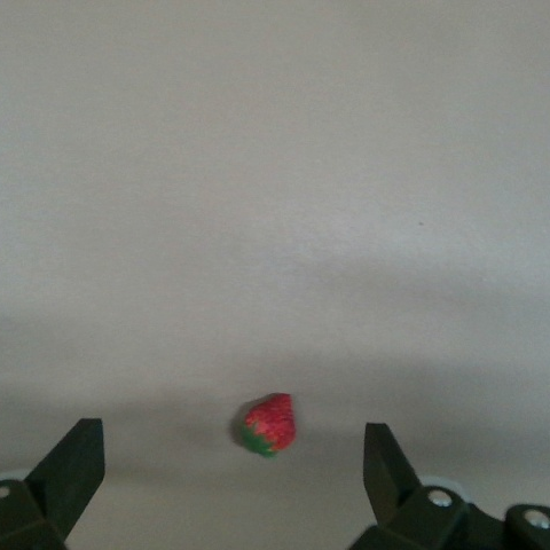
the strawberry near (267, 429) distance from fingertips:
0.09 m
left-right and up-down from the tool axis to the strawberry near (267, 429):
right 0.01 m, down 0.03 m
